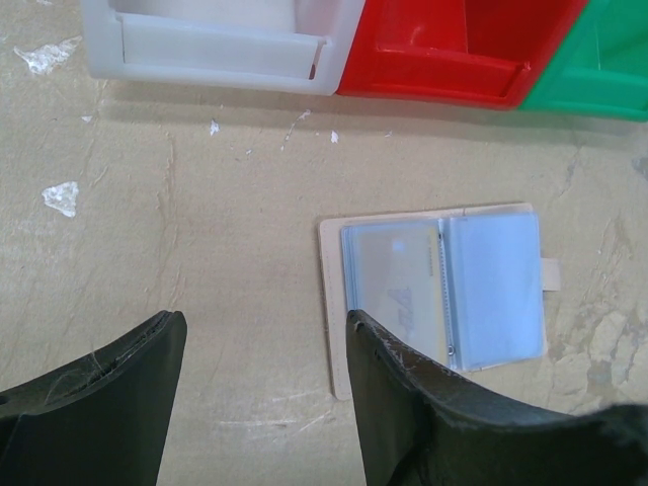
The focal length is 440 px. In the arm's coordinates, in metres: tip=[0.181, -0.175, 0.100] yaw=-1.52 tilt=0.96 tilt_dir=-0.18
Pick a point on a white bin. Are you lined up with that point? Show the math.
White bin: pixel (256, 45)
Spot straight below the gripper: (218, 308)
Gap right in the image ≈ 0.007 m
Gap up in the image ≈ 0.122 m
Image right, in the arm's axes = (cos(yaw), sin(yaw)) = (cos(-1.52), sin(-1.52)) = (0.051, -0.999)
Image up, in the arm's axes = (-sin(yaw), cos(yaw)) = (0.999, 0.051)
Move = gap right × image right + gap up × image up = 0.007 × (0.051, -0.999) + 0.122 × (0.999, 0.051) = (0.122, -0.001) m
Goal = tip + move = (0.181, -0.175) + (0.122, -0.001) = (0.303, -0.176) m
Length of the move = √(0.122² + (-0.001)²) = 0.122 m
Lined up (within 0.02 m)? 0.122 ≥ 0.02, so no
